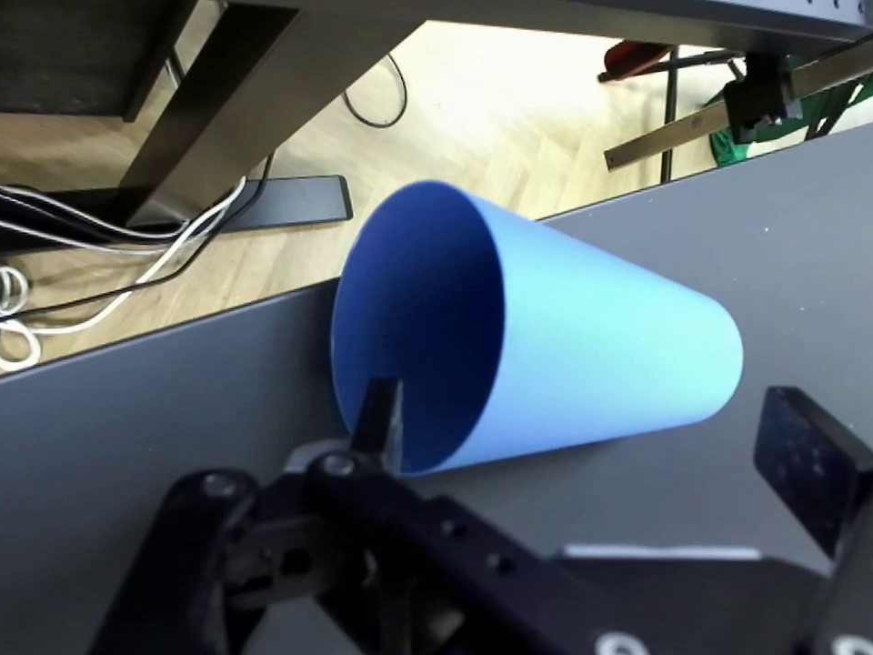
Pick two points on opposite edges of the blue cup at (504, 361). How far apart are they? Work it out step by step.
True size ≈ 12.9 cm
Edges: (337, 292), (664, 428)
Apparent size = √((664 - 337)² + (428 - 292)²) = 354 px
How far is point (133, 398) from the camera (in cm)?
19.9
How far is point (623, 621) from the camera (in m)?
0.07
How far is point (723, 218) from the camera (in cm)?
37.5
